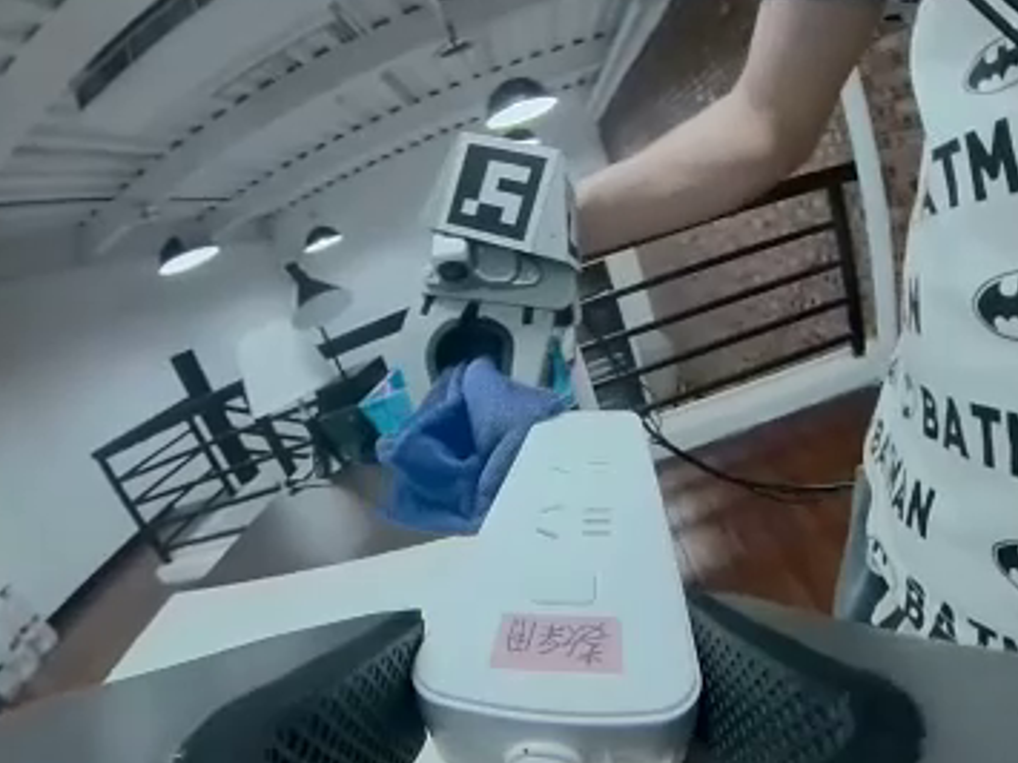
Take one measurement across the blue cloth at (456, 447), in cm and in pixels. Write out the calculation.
True size ≈ 9.4 cm
Edges: (401, 522), (507, 379)
Apparent size = √((507 - 401)² + (522 - 379)²) = 178 px
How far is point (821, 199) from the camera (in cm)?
160.3
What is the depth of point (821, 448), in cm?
147.8
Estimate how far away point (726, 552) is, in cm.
123.3
